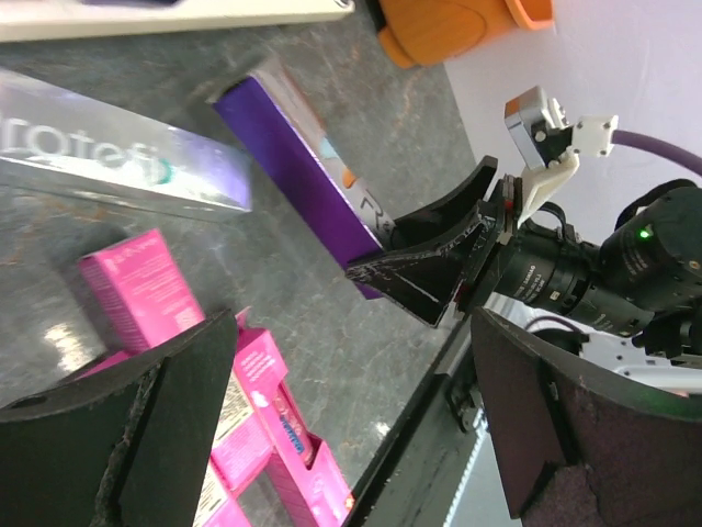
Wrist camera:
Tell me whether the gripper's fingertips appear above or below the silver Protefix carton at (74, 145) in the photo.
The gripper's fingertips appear below the silver Protefix carton at (74, 145) in the photo.
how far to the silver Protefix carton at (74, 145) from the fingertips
Distance is 17.0 cm.
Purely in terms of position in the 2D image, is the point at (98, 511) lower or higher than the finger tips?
In the 2D image, the point at (98, 511) appears lower than the finger tips.
